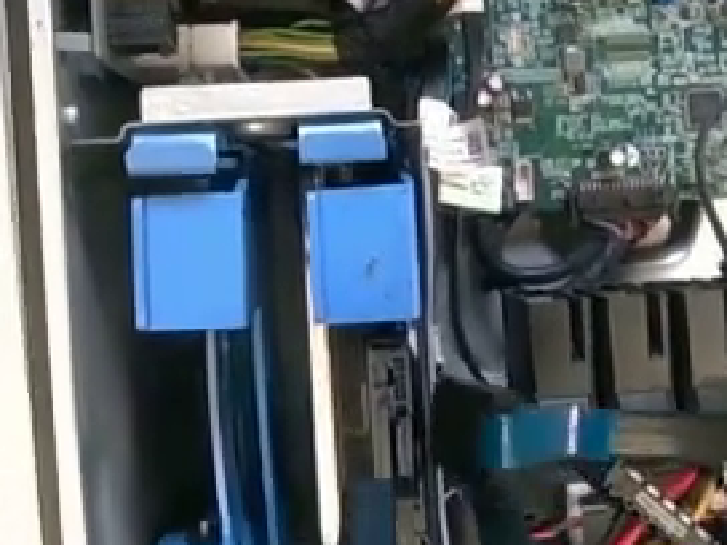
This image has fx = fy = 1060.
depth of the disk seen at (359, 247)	20.7 cm
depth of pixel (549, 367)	27.4 cm
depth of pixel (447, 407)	22.3 cm
